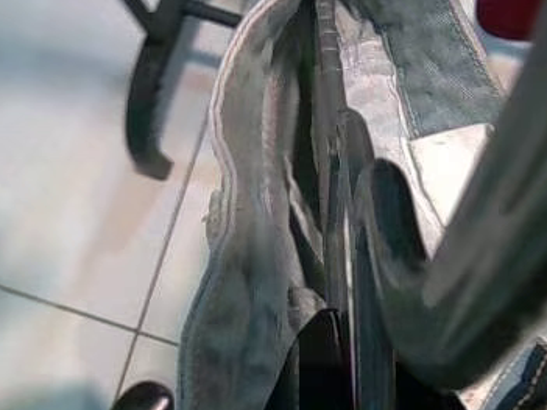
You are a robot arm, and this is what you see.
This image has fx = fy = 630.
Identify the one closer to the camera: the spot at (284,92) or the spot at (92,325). spot at (284,92)
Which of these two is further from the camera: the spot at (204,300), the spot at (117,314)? spot at (117,314)
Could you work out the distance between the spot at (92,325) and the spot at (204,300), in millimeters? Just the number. 610
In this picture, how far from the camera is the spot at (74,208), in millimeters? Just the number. 709
